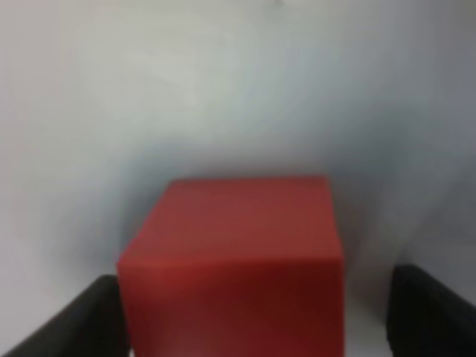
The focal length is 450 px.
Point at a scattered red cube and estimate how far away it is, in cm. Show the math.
Position in the image: (234, 260)
Opposite edges: (117, 266), (343, 266)
Size in pixels = 343 - 117 = 226 px
Real size ~ 3.9 cm
Depth = focal length * real size / size in pixels = 450 * 3.9 / 226 = 7.8 cm
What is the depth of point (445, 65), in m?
0.103
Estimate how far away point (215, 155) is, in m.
0.113
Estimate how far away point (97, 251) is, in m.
0.123
